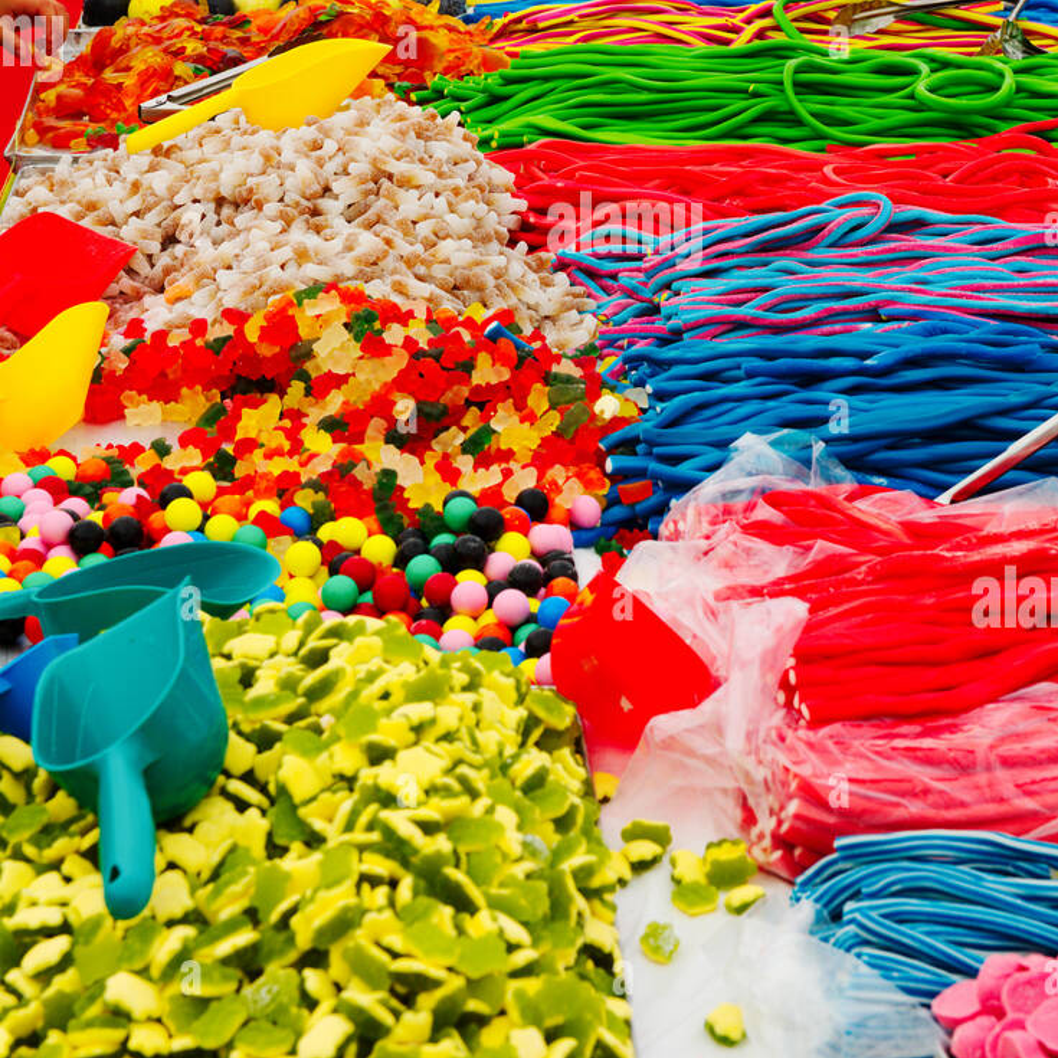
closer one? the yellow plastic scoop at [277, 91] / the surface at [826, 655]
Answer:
The surface at [826, 655]
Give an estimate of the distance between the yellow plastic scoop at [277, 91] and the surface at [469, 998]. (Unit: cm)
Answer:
108.5 centimeters
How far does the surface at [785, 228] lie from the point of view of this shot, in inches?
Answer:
90.8 inches
